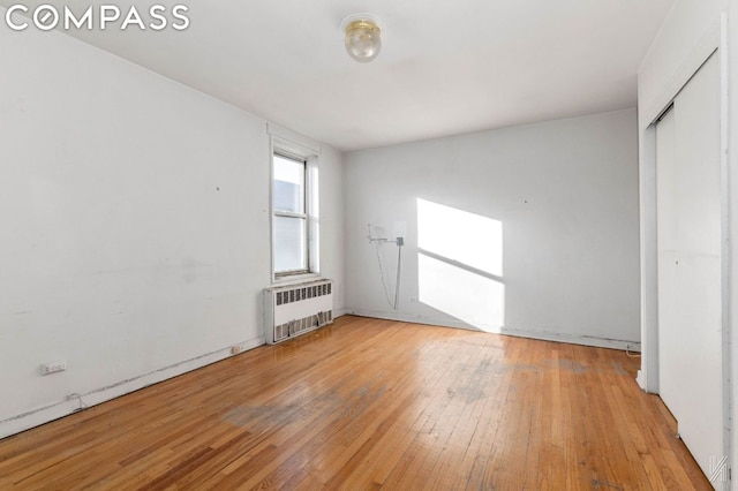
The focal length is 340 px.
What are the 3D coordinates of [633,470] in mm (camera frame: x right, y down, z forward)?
(1398, 1191, 1784)

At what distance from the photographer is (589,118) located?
398 cm

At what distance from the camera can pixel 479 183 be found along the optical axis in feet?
15.1

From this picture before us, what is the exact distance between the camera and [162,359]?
299cm

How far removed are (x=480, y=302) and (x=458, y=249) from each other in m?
0.78

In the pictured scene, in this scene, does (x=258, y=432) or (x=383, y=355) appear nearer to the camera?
(x=258, y=432)

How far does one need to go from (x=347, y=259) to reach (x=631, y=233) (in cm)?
381

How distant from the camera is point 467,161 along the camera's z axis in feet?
15.4

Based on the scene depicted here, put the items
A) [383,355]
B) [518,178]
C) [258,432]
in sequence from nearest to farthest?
[258,432], [383,355], [518,178]

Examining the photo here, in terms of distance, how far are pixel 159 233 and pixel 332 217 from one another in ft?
9.00

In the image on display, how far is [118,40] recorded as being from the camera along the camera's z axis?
250cm

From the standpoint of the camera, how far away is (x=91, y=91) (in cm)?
256

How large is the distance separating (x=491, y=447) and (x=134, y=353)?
2.80m

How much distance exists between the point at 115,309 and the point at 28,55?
1839 millimetres

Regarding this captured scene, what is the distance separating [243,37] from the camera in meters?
2.45

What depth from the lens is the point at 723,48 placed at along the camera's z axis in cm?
148

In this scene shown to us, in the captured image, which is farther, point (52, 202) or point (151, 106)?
point (151, 106)

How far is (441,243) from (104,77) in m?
4.06

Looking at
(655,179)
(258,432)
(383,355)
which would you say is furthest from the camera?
(383,355)

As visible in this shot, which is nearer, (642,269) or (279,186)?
(642,269)

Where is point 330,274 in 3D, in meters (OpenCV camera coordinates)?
(-0.61, 0.46, 5.31)

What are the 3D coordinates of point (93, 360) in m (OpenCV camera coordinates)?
(-2.07, 0.86, 2.54)

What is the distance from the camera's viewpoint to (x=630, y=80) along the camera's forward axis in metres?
3.13
